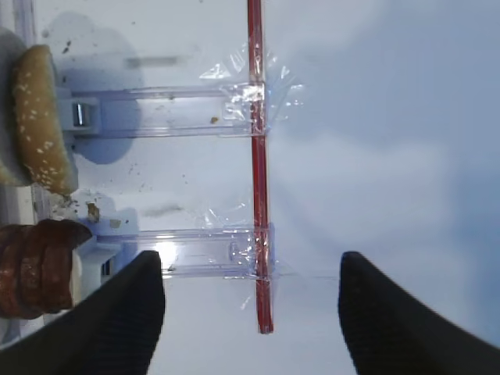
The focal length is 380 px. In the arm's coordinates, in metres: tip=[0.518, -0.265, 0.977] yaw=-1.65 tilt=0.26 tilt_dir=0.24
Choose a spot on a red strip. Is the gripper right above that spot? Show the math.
Red strip: at (258, 155)
Going straight down, the gripper lands at: (268, 190)
Error right in the image ≈ -0.008 m
Error up in the image ≈ 0.025 m
Image right, in the arm's axes = (cos(yaw), sin(yaw)) = (cos(-1.65), sin(-1.65)) = (-0.079, -0.997)
Image up, in the arm's axes = (-sin(yaw), cos(yaw)) = (0.997, -0.079)
Move = error right × image right + error up × image up = -0.008 × (-0.079, -0.997) + 0.025 × (0.997, -0.079) = (0.026, 0.006) m
Target = tip + move = (0.518, -0.265) + (0.026, 0.006) = (0.544, -0.259) m
Length of the move = √(0.026² + 0.006²) = 0.027 m
Lined up (within 0.02 m)? 0.027 ≥ 0.02, so no
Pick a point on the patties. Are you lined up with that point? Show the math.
Patties: at (34, 266)
Going straight down, the gripper lands at: (268, 190)
Error right in the image ≈ -0.139 m
Error up in the image ≈ -0.039 m
Image right, in the arm's axes = (cos(yaw), sin(yaw)) = (cos(-1.65), sin(-1.65)) = (-0.079, -0.997)
Image up, in the arm's axes = (-sin(yaw), cos(yaw)) = (0.997, -0.079)
Move = error right × image right + error up × image up = -0.139 × (-0.079, -0.997) + (-0.039) × (0.997, -0.079) = (-0.028, 0.142) m
Target = tip + move = (0.518, -0.265) + (-0.028, 0.142) = (0.490, -0.123) m
Length of the move = √((-0.028)² + 0.142²) = 0.145 m
Lined up (within 0.02 m)? 0.145 ≥ 0.02, so no
